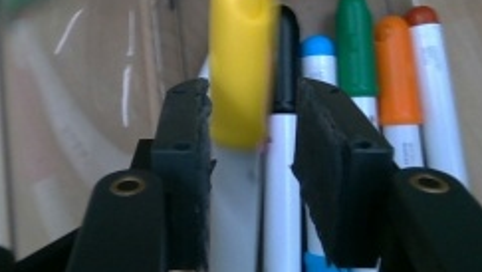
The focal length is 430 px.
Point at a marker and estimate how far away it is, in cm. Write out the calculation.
Pixel: (443, 134)
Edge pixels: (421, 98), (453, 93)
Span in the image = √((453 - 421)² + (98 - 93)²) = 32 px
Physical span ≈ 1.4 cm
Distance from the camera = focal length · physical span / span in the image = 430 · 1.4 / 32 = 18.8 cm
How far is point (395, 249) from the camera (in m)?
0.070
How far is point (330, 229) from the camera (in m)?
0.080
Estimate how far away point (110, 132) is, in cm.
19.3
